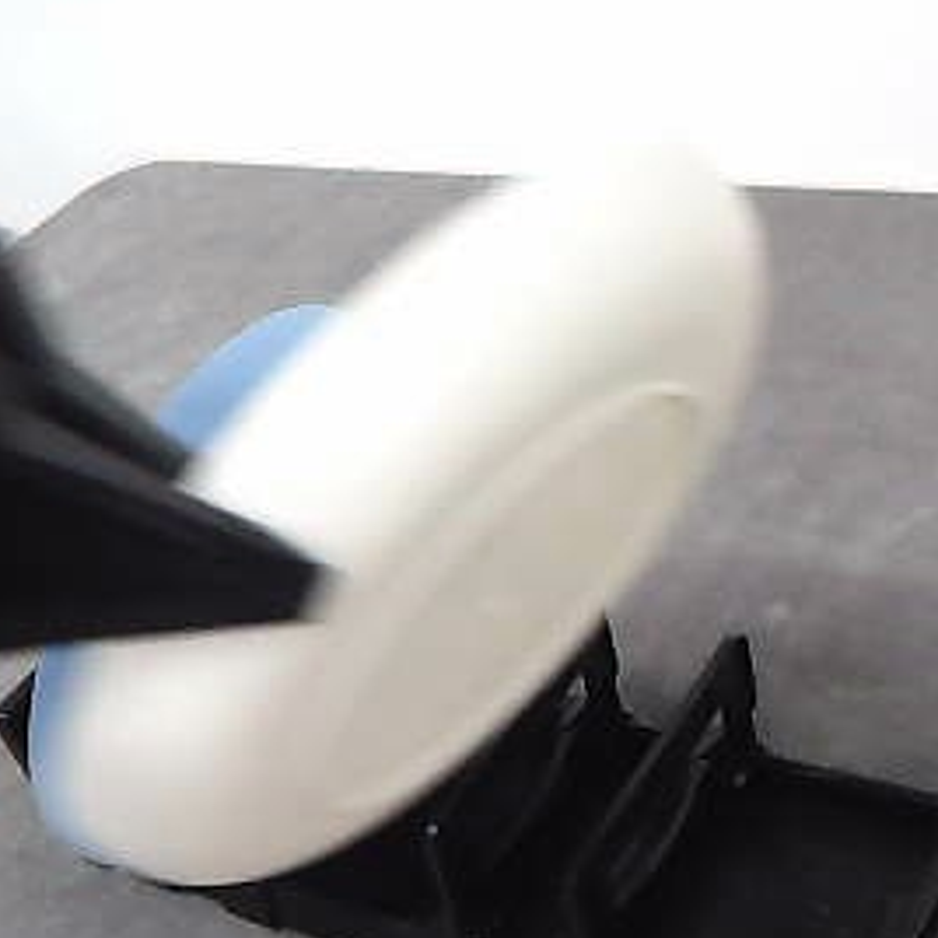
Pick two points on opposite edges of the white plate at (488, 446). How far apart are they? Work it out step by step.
True size ~ 18.6 cm
Edges: (99, 855), (729, 185)
Apparent size = sqrt((729 - 99)**2 + (855 - 185)**2) = 920 px
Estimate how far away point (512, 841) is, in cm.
50.9
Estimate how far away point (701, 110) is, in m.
0.821
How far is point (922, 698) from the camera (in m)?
0.541
